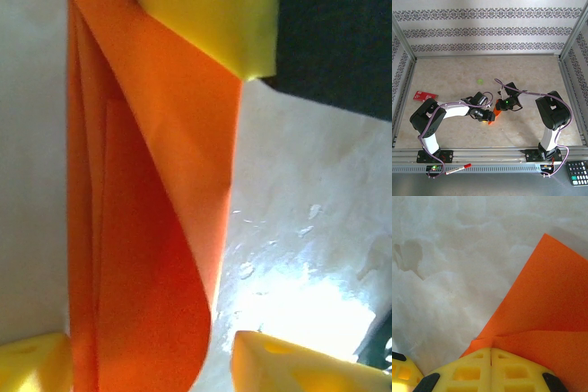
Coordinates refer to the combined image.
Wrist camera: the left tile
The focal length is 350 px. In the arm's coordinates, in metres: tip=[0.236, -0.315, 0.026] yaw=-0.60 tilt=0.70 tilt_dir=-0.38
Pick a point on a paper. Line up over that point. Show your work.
Paper: at (143, 269)
Where the gripper would land: (129, 330)
Error right in the picture ≈ 0.006 m
Error up in the picture ≈ 0.018 m
Picture right, in the arm's axes = (cos(yaw), sin(yaw)) = (cos(-0.60), sin(-0.60)) = (0.825, -0.565)
Picture up, in the arm's axes = (-sin(yaw), cos(yaw)) = (0.565, 0.825)
Move = error right × picture right + error up × picture up = 0.006 × (0.825, -0.565) + 0.018 × (0.565, 0.825) = (0.015, 0.011) m
New position = tip + move = (0.236, -0.315) + (0.015, 0.011) = (0.251, -0.304) m
Distance to move = √(0.015² + 0.011²) = 0.019 m
Lined up already (within 0.02 m)? 0.019 < 0.02, so yes
